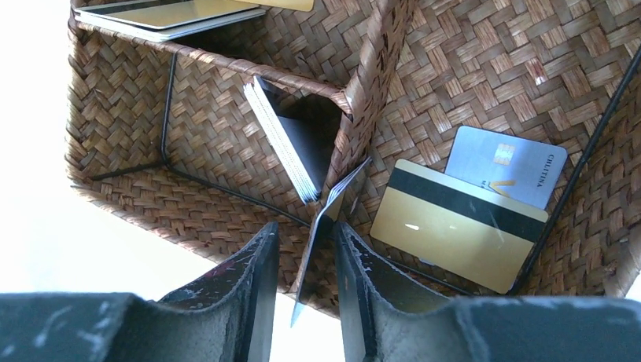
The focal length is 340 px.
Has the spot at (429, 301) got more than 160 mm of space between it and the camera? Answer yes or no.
No

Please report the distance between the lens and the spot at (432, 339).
Approximately 39 mm

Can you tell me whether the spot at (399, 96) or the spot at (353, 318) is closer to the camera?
The spot at (353, 318)

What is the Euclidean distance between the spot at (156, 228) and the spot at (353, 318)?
Approximately 145 mm

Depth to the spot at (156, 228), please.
Approximately 188 mm

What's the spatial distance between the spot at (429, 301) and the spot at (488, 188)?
Approximately 147 mm

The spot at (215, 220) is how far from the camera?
Approximately 211 mm

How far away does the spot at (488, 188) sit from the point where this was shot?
Approximately 193 mm

